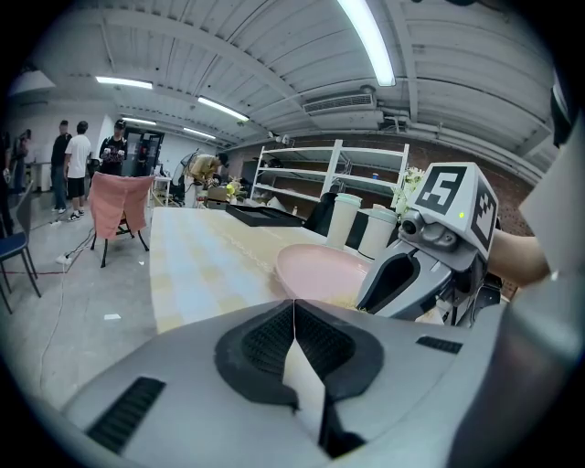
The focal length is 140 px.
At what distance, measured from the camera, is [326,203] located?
143.8cm

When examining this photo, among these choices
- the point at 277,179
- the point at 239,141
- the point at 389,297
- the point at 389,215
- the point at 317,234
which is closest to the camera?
the point at 389,297

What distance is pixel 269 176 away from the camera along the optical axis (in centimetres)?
354.8

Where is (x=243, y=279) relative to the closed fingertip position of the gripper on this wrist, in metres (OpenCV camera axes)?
(-0.080, 0.017, 0.084)

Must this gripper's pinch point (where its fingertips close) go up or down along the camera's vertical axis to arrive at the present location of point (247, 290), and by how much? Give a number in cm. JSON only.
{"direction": "down", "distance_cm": 2.5}

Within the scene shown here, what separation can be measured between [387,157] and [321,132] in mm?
1743

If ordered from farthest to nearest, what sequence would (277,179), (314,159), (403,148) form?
(277,179), (314,159), (403,148)

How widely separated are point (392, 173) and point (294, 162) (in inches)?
86.10

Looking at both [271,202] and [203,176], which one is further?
[271,202]

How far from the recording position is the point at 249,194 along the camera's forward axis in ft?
12.382

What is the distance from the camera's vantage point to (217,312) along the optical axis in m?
0.125

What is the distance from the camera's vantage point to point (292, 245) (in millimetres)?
289

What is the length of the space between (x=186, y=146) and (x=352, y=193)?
19.885 feet

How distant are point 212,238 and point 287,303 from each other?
10.63 inches

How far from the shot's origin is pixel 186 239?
0.249m

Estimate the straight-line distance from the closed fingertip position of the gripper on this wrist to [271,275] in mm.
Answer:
123

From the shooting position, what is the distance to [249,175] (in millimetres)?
3872

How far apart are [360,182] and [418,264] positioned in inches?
79.66

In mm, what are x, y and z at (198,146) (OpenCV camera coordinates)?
(-3785, -3487, 4450)

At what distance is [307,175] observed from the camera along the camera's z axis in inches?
101.28

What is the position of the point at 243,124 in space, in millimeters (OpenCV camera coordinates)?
(-1275, -2838, 2985)

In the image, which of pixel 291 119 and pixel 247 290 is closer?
pixel 247 290

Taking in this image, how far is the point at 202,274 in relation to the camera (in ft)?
0.566

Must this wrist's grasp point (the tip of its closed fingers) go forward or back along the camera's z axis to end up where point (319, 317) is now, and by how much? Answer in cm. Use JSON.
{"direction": "back", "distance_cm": 3.2}

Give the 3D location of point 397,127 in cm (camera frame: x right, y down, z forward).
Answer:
(166.1, -166.3, 155.0)

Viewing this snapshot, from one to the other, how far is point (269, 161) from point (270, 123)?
4.391 feet
